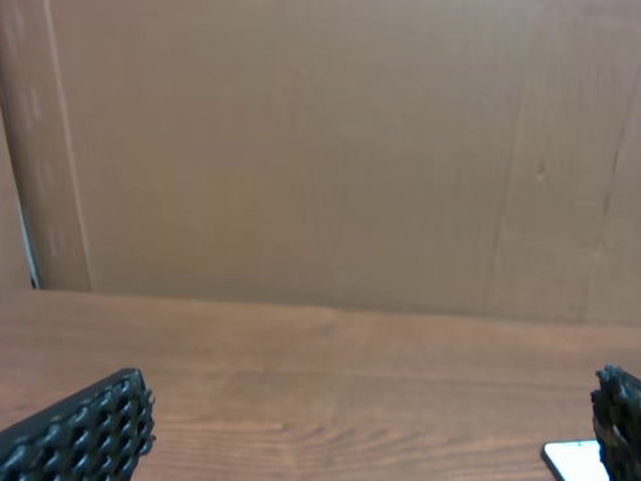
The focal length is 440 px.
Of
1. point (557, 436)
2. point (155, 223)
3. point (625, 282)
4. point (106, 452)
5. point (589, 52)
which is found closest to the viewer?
point (106, 452)

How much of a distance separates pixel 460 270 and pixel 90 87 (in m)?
0.603

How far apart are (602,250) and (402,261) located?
0.949ft

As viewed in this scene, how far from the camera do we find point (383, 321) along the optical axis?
63.0 cm

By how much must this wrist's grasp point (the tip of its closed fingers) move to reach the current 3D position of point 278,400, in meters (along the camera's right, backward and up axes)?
(-0.052, -0.374, -0.136)

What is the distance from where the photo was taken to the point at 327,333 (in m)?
0.599

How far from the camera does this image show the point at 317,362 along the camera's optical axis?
533mm

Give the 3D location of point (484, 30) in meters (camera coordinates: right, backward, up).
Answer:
(0.206, -0.527, 0.265)

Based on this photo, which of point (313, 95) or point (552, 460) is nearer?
point (552, 460)

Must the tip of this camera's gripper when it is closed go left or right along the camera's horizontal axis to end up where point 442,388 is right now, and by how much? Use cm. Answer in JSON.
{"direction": "right", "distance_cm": 13.1}

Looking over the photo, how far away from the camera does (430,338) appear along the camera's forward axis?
583mm

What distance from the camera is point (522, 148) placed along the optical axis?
1.846 ft

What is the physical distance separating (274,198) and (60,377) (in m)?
0.339

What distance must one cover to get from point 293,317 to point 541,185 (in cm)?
40.0

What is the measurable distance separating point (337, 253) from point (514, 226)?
26.2 cm

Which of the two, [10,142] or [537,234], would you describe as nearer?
[537,234]

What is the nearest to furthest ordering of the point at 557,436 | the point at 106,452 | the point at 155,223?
the point at 106,452, the point at 557,436, the point at 155,223

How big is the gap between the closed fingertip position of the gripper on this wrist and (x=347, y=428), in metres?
0.365

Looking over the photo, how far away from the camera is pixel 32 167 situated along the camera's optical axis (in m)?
0.734

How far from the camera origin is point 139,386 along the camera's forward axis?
3.61 inches

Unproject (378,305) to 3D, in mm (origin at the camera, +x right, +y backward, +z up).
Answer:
(91, -672, -101)

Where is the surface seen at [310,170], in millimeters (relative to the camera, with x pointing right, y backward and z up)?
(-13, -626, 100)

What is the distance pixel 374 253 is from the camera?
647 millimetres

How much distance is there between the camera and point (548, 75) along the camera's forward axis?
0.530m

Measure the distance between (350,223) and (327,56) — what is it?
23.0 cm

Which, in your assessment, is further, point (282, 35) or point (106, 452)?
point (282, 35)

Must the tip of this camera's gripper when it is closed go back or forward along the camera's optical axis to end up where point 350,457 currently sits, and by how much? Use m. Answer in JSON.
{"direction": "forward", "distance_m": 0.295}
